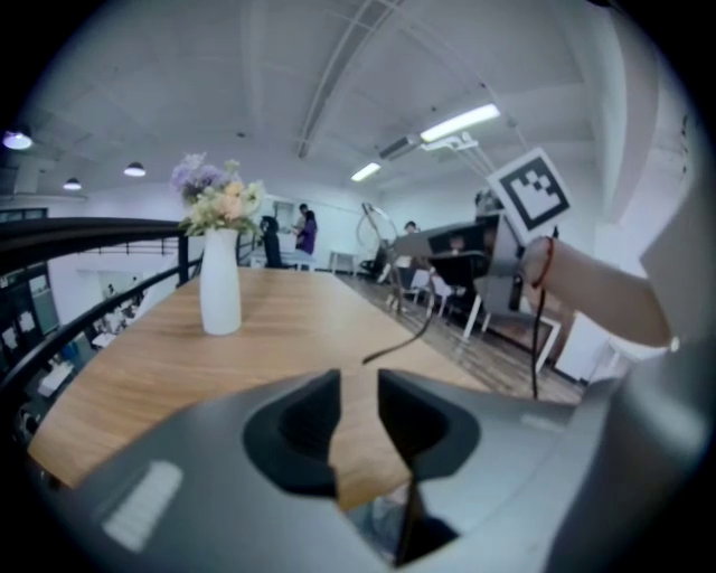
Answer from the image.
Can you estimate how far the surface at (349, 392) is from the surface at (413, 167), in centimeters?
The distance is about 480.7 cm.

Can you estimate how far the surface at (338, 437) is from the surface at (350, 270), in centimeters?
The distance is about 537.6 cm.

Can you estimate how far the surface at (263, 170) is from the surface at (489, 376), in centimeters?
The distance is about 615.6 cm.

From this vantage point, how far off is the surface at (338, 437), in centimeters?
I'd estimate 17.5 cm.

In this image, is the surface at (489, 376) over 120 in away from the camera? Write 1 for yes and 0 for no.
0

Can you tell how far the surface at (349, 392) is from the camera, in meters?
0.257 m, roughly.

